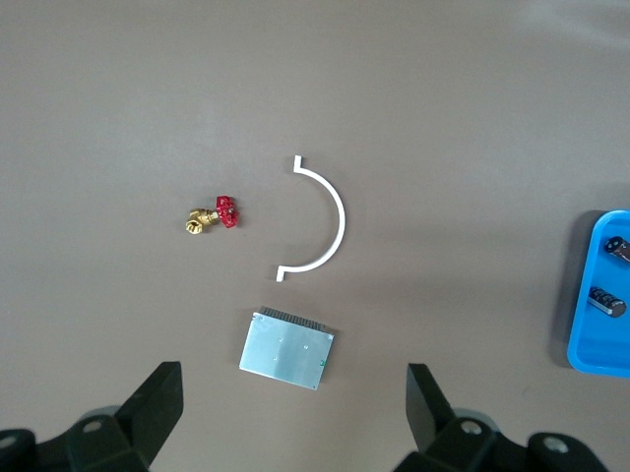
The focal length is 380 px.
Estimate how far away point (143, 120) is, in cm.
59.4
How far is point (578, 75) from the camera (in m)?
0.57
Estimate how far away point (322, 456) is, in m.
0.66
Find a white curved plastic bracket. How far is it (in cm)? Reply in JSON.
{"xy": [298, 169], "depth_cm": 58.2}
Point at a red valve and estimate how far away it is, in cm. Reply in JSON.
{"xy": [226, 206], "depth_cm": 57.2}
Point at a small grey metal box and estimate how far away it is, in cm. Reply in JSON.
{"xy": [287, 346], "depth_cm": 60.1}
